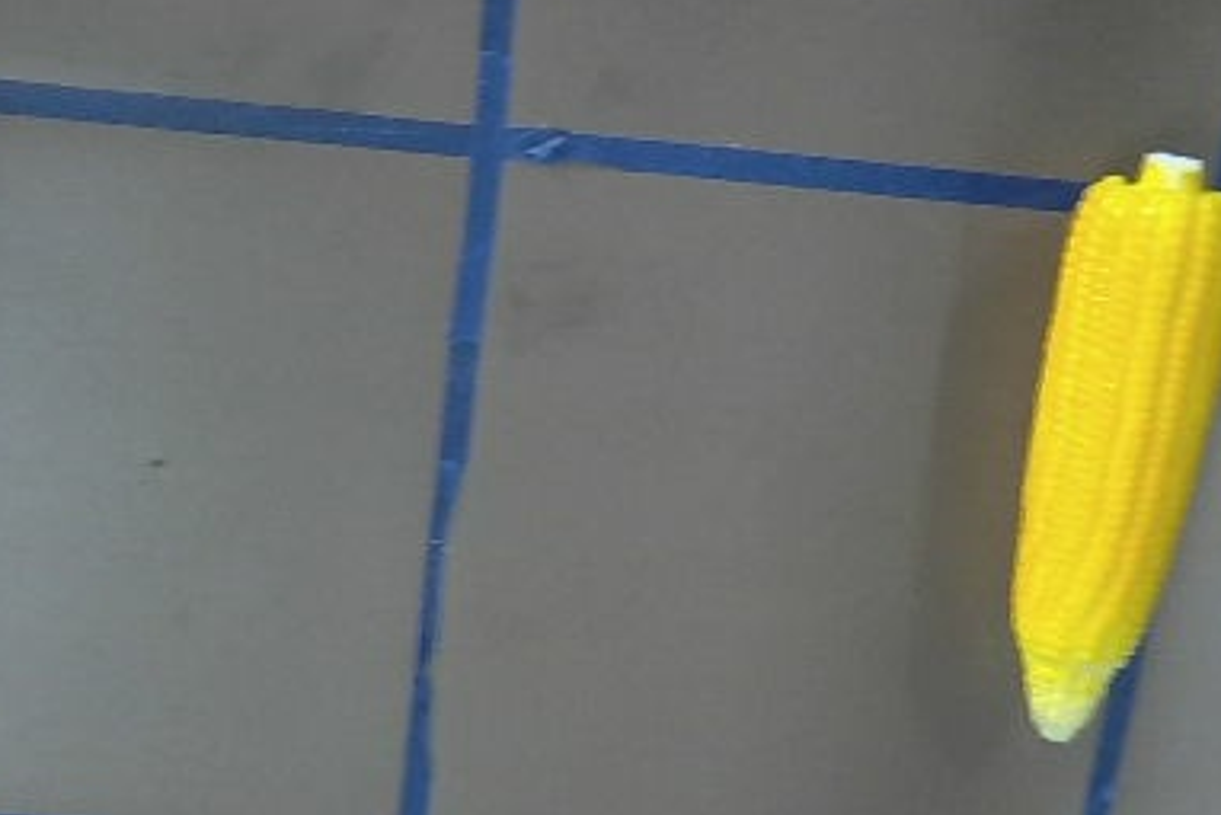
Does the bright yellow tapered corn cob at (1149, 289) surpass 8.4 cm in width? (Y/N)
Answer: N.
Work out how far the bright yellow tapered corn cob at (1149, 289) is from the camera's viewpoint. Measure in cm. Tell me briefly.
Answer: 43.1 cm.
